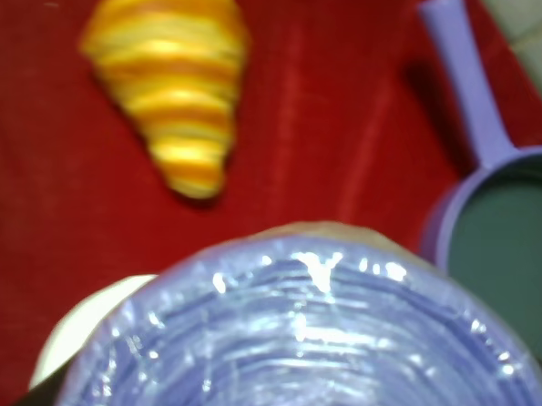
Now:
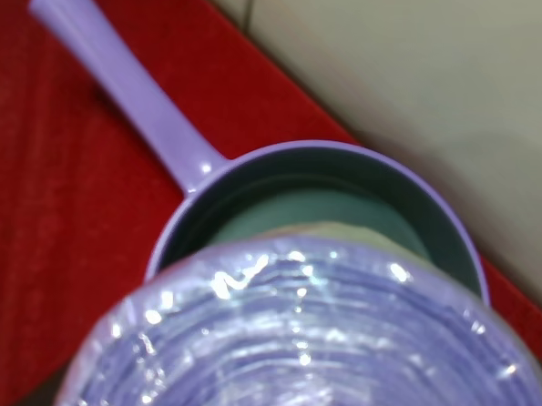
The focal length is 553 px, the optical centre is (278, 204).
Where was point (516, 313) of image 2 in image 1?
out of view
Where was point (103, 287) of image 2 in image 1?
[389, 218]
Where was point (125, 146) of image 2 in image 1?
[421, 118]
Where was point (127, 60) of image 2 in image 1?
[473, 60]
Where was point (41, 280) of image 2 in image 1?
[350, 201]
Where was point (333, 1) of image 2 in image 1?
out of view
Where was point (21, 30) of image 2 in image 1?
[366, 9]
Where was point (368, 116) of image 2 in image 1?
out of view
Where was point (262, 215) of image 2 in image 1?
[507, 198]
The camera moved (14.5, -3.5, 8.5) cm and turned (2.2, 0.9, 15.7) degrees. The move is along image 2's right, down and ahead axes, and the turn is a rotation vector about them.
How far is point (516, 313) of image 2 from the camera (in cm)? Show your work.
Match in image 1: out of view, so can't triangulate
Depth by eye ≈ 29.5 cm
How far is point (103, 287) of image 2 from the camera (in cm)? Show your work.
Match in image 1: (389, 218)
Lens distortion: small
With the camera's turn undone = (389, 218) rotated by (-2.2, -0.9, -15.7) degrees = (383, 210)
Parallax in x = 383 - 103 = 280 px
Pixels from centre = 383 - 278 = 105 px
Depth = (focal length × move right - pixels from centre × move ahead) / parallax = (553 × 14.5 - 105 × 8.5) / 280 = (8018.5 - 892.5) / 280 = 7126 / 280 = 25.4 cm
